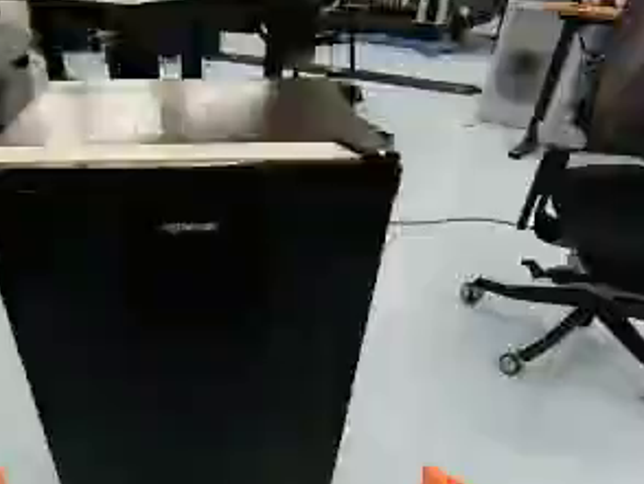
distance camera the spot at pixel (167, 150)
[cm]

61.2 cm

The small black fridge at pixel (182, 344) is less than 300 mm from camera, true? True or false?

false

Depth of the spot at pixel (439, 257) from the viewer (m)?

2.194 m

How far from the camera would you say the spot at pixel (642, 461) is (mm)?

1350 mm

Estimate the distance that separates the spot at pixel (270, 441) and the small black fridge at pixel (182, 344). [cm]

23.1 cm

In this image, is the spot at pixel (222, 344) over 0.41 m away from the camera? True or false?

true

